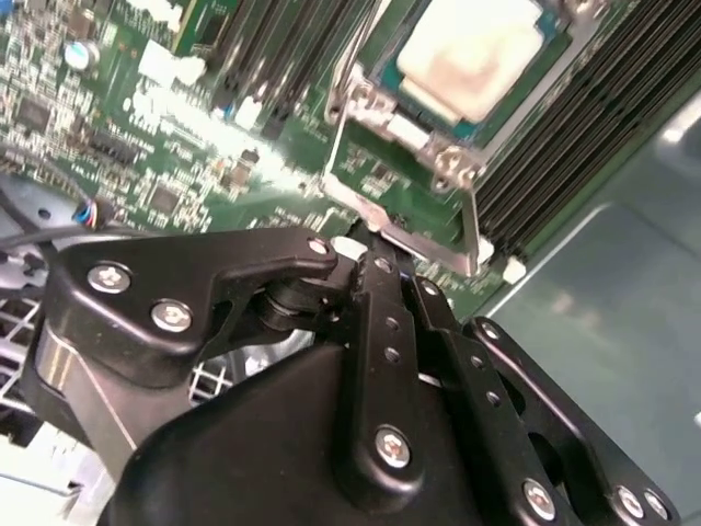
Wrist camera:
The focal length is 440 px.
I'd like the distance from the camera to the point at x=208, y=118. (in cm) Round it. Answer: Approx. 18 cm.
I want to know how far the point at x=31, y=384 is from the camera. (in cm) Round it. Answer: Approx. 8 cm.
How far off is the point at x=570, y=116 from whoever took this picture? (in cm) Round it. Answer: Approx. 18 cm.
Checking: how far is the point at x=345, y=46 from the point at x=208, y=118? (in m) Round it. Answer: Approx. 0.06 m.
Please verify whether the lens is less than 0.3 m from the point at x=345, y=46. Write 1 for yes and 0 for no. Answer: 1
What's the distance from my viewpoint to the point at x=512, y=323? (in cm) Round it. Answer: Approx. 21 cm.
